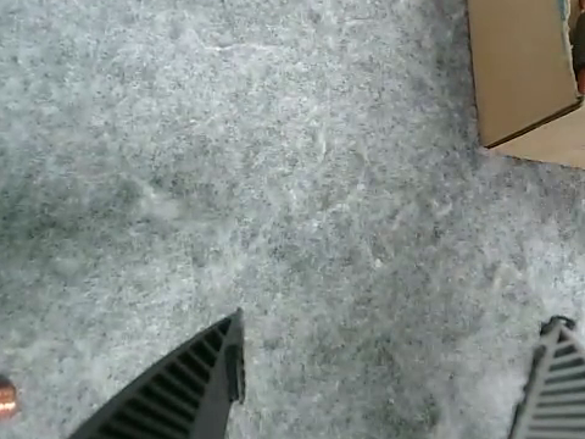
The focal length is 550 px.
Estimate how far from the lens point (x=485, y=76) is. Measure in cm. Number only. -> 25.3
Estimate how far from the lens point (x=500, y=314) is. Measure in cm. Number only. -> 23.0
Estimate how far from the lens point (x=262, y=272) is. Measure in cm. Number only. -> 19.1
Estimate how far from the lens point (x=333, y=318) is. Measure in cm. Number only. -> 19.8
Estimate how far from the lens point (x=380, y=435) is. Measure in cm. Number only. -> 19.3
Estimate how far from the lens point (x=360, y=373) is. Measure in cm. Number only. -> 19.7
